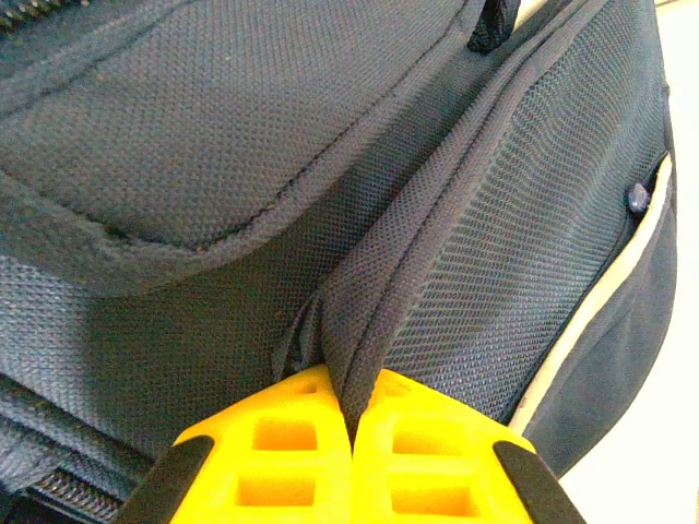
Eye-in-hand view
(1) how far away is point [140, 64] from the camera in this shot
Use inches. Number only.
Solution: 2.7
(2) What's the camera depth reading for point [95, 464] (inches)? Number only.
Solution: 3.3
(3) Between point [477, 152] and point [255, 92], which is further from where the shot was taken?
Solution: point [477, 152]
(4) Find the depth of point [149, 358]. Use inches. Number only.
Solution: 3.3
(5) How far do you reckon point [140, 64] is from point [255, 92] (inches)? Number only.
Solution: 0.7
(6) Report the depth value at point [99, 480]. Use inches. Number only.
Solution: 3.3
